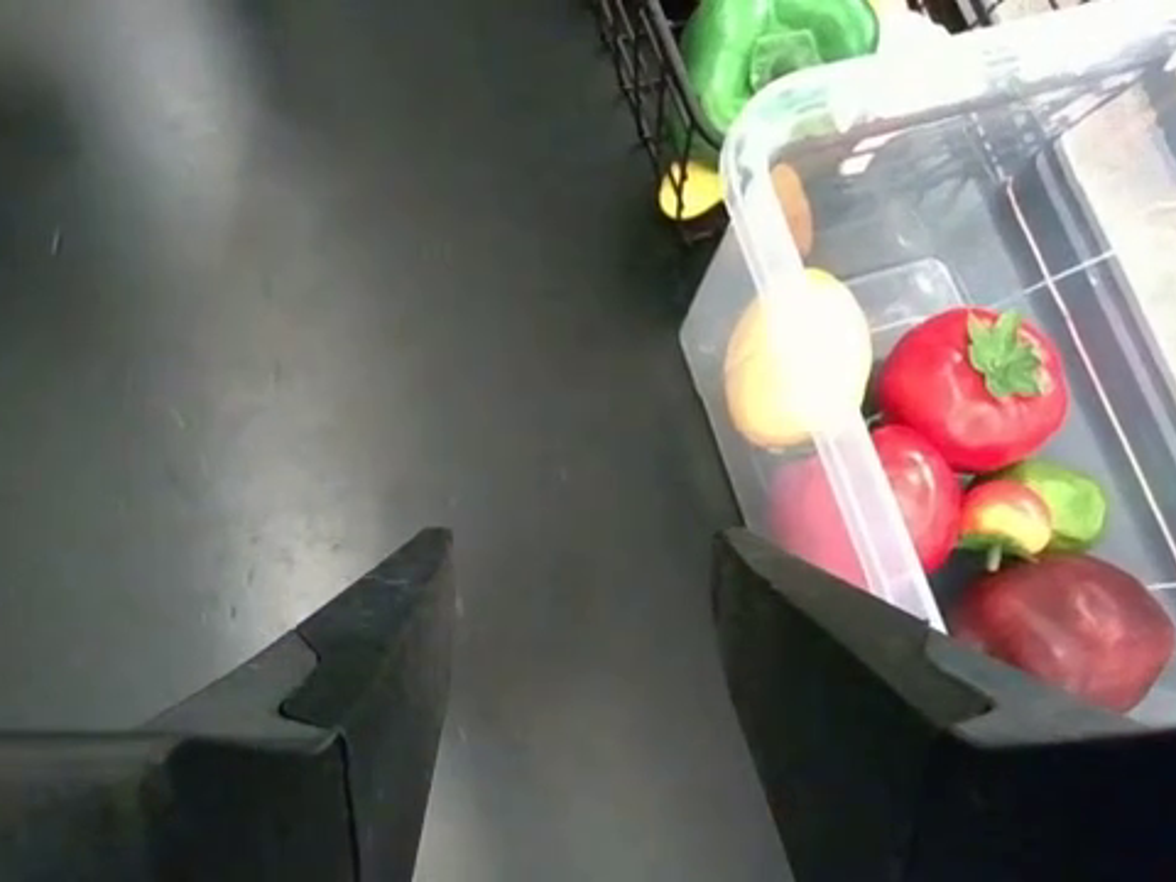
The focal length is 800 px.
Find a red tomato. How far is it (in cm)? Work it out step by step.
Location: (966, 388)
Opposite edges: (906, 332), (1051, 438)
Span in pixels = sqrt((1051 - 906)**2 + (438 - 332)**2) = 180 px
True span ~ 6.8 cm
Depth = focal length * true span / span in pixels = 800 * 6.8 / 180 = 30.2 cm
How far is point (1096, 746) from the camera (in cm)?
4.6
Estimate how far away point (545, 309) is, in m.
0.371
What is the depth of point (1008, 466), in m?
0.331
